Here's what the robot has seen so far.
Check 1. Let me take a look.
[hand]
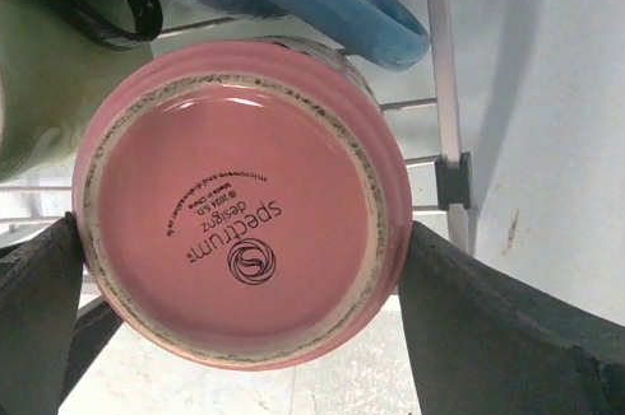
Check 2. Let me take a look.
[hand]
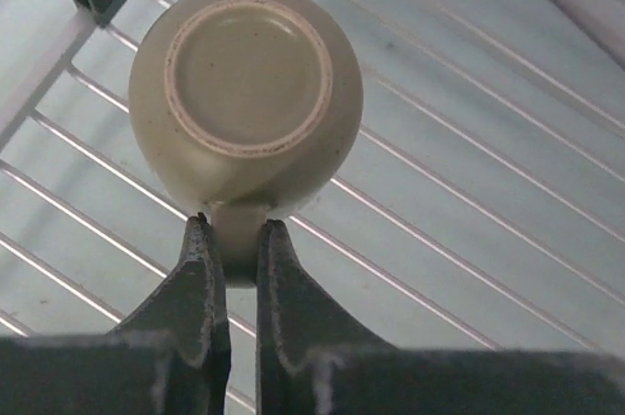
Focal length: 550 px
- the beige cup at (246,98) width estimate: 2.4 inches
